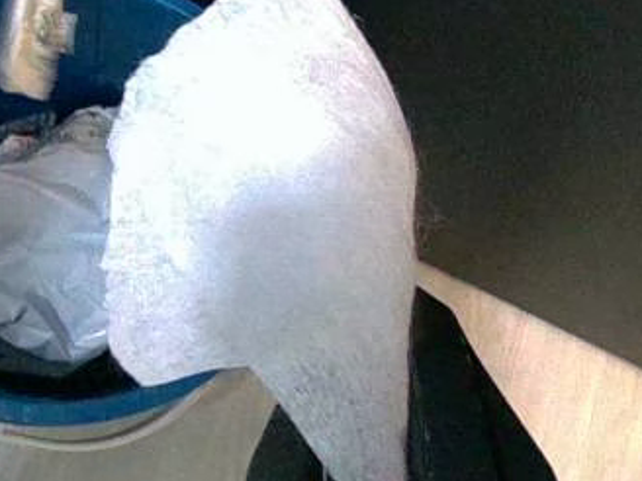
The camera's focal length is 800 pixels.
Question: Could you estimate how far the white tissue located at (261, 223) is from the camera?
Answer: 7.7cm.

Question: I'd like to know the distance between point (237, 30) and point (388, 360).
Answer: 4.0cm.

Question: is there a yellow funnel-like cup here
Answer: No.

